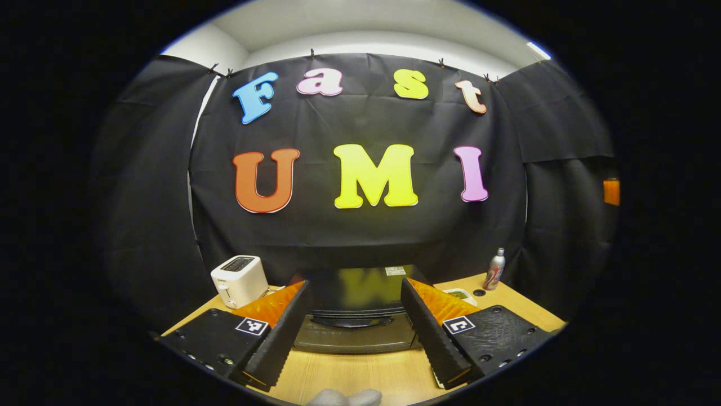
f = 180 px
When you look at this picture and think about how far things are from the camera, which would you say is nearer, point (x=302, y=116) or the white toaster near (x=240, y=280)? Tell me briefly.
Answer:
The white toaster near (x=240, y=280).
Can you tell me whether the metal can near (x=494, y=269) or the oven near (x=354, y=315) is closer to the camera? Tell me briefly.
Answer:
The oven is closer.
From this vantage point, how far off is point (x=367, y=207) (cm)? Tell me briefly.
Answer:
Approximately 67.9 cm.
